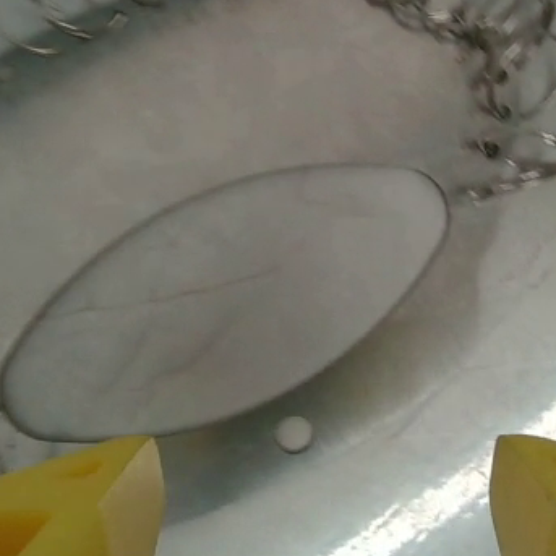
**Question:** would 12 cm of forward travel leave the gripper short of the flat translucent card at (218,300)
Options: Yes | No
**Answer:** No

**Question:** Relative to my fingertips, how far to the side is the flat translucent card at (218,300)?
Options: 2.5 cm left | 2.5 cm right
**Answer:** 2.5 cm left

